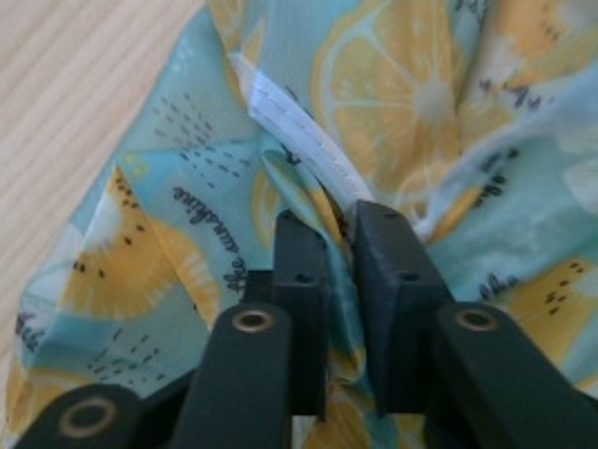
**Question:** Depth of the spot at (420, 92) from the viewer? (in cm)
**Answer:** 11.1 cm

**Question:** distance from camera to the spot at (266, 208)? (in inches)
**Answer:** 4.5 in

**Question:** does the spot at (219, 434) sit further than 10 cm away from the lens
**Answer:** No

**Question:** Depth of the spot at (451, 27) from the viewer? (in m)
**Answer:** 0.119 m

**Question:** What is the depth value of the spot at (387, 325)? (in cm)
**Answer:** 7.9 cm

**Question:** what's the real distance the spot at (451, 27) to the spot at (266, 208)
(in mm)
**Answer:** 64 mm

